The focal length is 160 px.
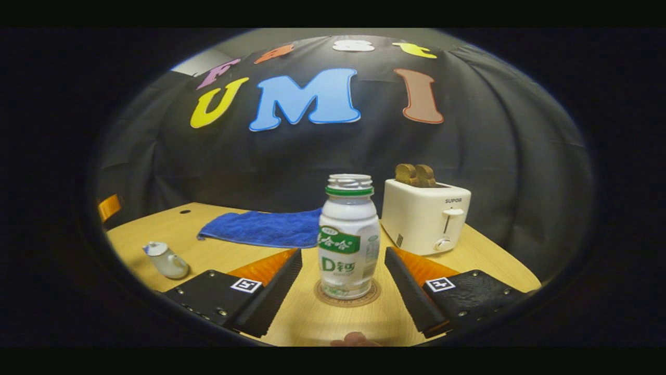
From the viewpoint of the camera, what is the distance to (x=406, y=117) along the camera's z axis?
0.350m

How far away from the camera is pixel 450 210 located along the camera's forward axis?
0.208 metres

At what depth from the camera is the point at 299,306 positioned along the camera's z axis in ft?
0.508

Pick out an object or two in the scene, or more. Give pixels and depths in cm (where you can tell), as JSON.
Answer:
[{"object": "teapot", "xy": [165, 259]}, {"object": "white toaster", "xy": [424, 216], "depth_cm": 22.5}, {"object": "blue towel", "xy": [265, 229], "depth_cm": 33.3}, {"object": "white water bottle", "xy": [348, 239]}, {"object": "round coaster", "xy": [370, 299], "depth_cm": 16.7}, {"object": "wooden table", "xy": [218, 250], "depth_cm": 25.3}]

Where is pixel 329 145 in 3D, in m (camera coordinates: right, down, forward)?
(-0.012, -0.170, 0.407)

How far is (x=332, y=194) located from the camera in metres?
0.139

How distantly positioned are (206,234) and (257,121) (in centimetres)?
40.9

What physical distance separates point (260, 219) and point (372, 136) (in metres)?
0.394

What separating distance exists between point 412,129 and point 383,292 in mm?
448

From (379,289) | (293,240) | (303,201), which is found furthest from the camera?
(303,201)

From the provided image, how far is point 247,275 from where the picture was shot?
0.084 metres

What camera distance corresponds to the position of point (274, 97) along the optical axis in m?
0.363

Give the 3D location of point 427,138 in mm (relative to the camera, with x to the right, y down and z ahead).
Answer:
(277, -203, 360)

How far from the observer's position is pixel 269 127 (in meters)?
0.403

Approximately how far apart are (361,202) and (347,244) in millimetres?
45

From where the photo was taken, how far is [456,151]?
1.152 ft

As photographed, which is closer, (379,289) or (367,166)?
(379,289)

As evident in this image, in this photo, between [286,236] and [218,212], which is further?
[218,212]
